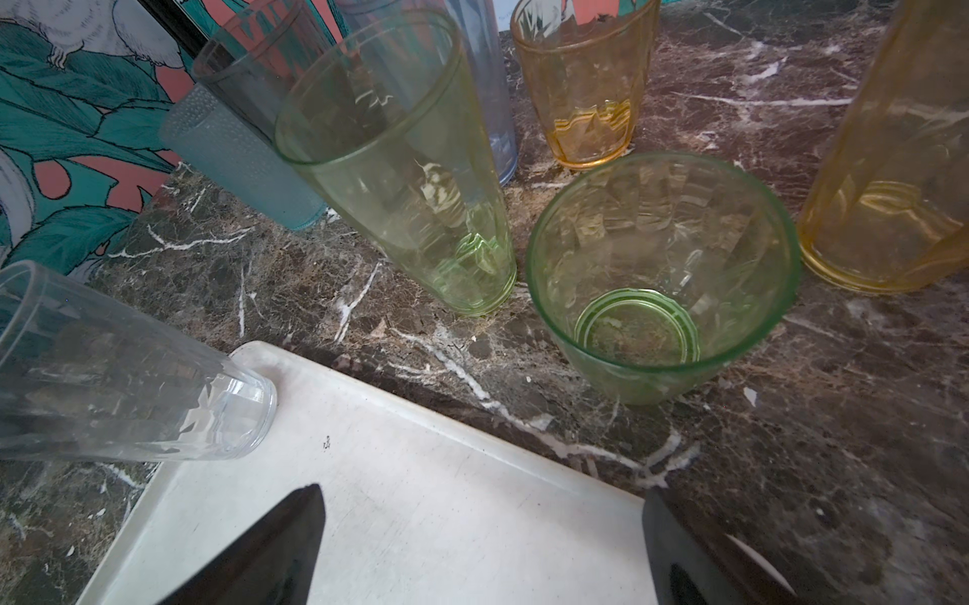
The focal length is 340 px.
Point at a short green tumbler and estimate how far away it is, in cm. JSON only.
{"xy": [664, 269], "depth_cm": 17.7}
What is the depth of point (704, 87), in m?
0.25
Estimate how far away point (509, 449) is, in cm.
18.6
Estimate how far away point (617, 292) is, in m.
0.20
